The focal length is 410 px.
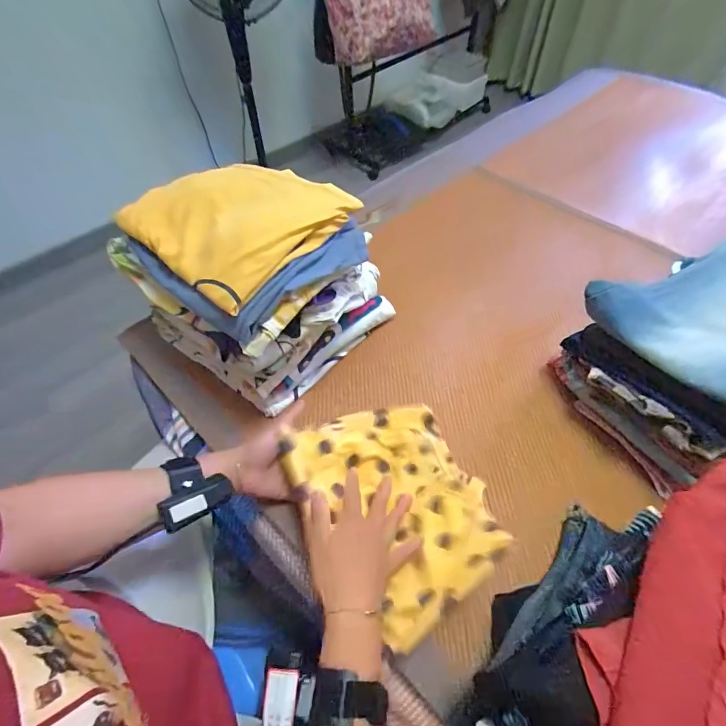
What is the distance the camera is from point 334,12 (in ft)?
3.700

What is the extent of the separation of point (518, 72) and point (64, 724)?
2.956 meters

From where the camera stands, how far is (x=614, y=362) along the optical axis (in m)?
0.571

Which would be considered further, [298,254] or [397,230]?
[397,230]

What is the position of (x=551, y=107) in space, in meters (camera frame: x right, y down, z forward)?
(0.543, -0.737, 1.180)

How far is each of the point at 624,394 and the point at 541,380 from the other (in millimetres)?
143

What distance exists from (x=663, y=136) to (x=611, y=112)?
5.53 inches

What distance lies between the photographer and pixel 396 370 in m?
0.728

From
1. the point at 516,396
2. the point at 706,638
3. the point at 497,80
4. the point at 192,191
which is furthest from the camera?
the point at 497,80

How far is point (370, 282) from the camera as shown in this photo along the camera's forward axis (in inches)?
26.89

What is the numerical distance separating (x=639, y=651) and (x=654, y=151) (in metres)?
1.128

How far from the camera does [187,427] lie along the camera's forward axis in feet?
2.052

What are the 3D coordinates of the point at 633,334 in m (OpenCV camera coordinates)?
(0.340, -0.036, 0.513)

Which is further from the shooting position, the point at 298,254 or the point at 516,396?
the point at 516,396

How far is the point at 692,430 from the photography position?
1.603 ft

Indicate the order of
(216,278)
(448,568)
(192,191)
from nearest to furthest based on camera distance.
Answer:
(448,568)
(216,278)
(192,191)

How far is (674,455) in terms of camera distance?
51.6cm

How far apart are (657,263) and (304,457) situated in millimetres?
844

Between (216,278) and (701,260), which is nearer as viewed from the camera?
(216,278)

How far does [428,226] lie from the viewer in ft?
2.923

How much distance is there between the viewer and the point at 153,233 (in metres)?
0.532

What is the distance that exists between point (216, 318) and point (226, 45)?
1312mm

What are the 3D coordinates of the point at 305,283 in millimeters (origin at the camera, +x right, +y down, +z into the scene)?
(-70, -98, 504)
